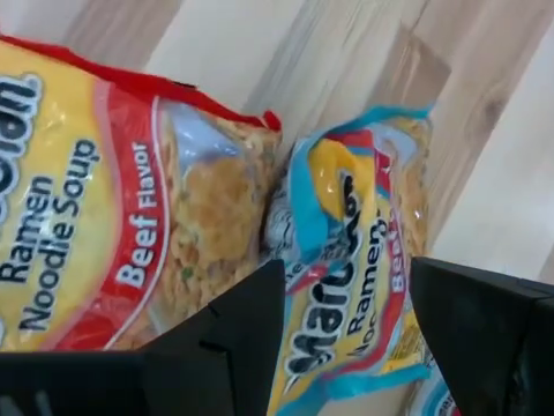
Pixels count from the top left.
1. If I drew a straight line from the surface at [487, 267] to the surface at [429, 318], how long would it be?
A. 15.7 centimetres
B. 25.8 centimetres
A. 15.7 centimetres
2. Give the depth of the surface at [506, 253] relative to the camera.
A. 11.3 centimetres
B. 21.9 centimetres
B. 21.9 centimetres
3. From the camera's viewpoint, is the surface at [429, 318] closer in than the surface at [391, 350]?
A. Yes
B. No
A. Yes
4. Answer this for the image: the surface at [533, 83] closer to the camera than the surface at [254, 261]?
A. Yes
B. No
B. No
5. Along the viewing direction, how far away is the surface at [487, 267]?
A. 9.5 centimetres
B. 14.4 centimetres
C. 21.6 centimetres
C. 21.6 centimetres
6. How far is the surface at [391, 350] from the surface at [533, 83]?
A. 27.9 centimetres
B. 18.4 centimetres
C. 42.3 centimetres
B. 18.4 centimetres
